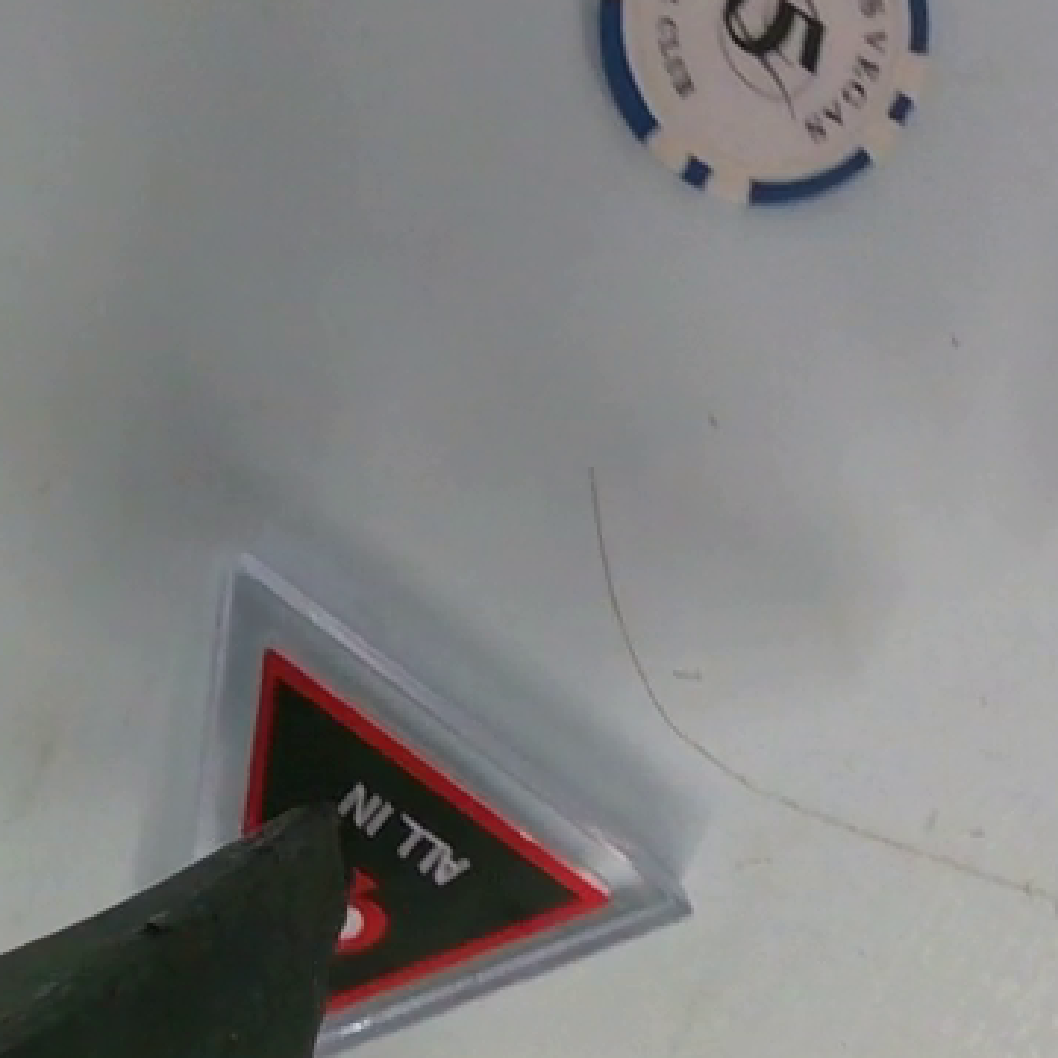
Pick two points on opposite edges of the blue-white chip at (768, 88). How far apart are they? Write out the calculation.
Actual span ≈ 3.8 cm
Opposite edges: (609, 88), (918, 88)
Apparent span = 918 - 609 = 309 px
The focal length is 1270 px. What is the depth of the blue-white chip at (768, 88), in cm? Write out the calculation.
Depth = focal length · actual span / apparent span = 1270 · 3.8 / 309 = 15.6 cm
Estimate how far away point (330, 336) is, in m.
0.149
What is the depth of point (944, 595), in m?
0.172
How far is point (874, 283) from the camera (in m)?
0.160
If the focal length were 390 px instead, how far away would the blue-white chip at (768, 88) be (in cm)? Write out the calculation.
Depth = focal length · actual span / apparent span = 390 · 3.8 / 309 = 4.8 cm
